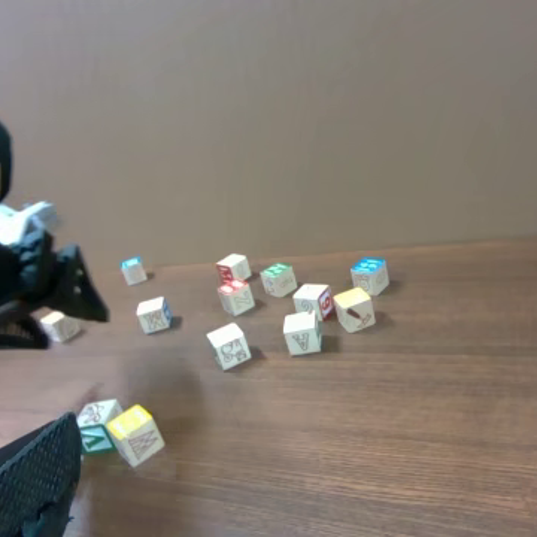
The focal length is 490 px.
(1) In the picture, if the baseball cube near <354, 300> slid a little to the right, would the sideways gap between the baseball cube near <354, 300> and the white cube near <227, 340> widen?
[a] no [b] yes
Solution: b
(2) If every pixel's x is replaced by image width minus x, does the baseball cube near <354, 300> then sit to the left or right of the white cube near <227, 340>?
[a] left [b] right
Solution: a
